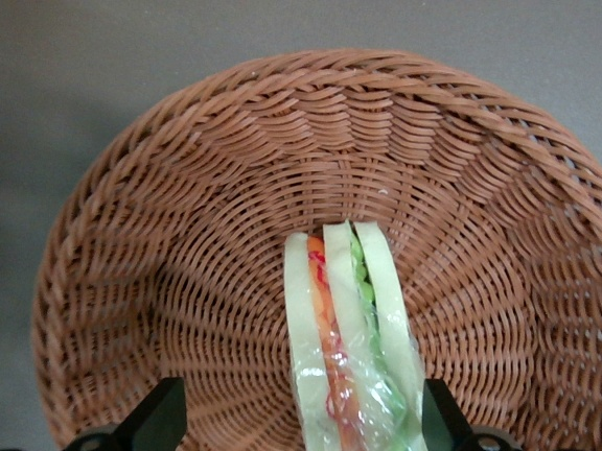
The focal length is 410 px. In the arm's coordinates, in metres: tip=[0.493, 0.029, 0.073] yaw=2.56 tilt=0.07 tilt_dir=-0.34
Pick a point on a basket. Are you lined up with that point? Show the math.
Basket: at (530, 277)
Spot straight below the gripper: (310, 374)
Offset right in the picture ≈ 0.110 m
Offset up in the picture ≈ 0.031 m
Picture right, in the arm's axes = (cos(yaw), sin(yaw)) = (cos(2.56), sin(2.56)) = (-0.836, 0.549)
Picture up, in the arm's axes = (-sin(yaw), cos(yaw)) = (-0.549, -0.836)
Move = offset right × picture right + offset up × picture up = 0.110 × (-0.836, 0.549) + 0.031 × (-0.549, -0.836) = (-0.109, 0.034) m
New position = tip + move = (0.493, 0.029) + (-0.109, 0.034) = (0.384, 0.063) m
Length of the move = √((-0.109)² + 0.034²) = 0.114 m
Lined up (within 0.02 m)? 0.114 ≥ 0.02, so no
